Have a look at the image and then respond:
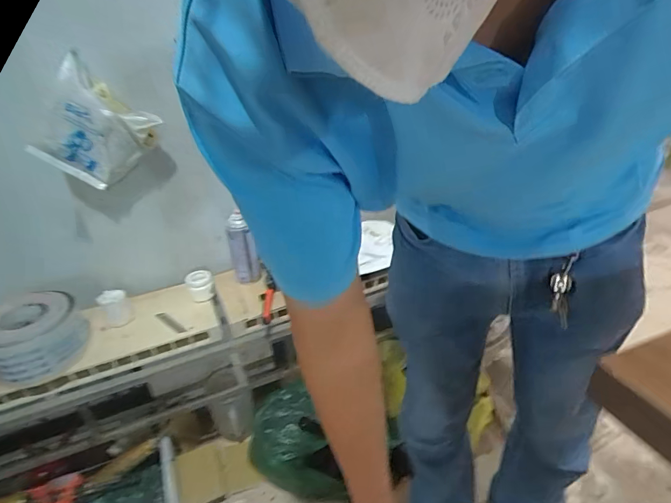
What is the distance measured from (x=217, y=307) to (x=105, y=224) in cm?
34.1

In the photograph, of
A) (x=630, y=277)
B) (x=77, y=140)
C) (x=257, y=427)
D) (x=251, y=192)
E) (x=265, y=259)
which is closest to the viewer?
(x=251, y=192)

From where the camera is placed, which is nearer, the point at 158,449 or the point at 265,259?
the point at 265,259

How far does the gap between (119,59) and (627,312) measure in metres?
0.984

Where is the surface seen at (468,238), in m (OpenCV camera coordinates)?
(0.184, -0.018, 0.568)

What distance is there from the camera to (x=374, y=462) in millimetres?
451

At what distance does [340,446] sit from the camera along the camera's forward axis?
1.458 ft

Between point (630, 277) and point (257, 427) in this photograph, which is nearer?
point (630, 277)

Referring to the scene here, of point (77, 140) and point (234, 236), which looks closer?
point (77, 140)

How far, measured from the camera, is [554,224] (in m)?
0.523

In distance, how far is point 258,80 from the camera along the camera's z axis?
240 mm

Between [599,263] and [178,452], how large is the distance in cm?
106.9

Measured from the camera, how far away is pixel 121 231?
1013 mm

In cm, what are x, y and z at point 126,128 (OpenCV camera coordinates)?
(-41.5, -24.5, 81.7)

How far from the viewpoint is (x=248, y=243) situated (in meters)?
0.961

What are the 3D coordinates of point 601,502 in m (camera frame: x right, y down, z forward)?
(0.652, 0.616, 1.010)

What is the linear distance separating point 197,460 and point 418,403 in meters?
0.676

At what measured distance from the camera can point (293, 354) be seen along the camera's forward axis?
114.5cm

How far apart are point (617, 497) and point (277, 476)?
849mm

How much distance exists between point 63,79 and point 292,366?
2.739ft

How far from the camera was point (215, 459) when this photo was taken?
3.682ft

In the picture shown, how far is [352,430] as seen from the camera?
0.440 meters

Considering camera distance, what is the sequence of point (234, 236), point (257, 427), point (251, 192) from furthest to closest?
1. point (257, 427)
2. point (234, 236)
3. point (251, 192)
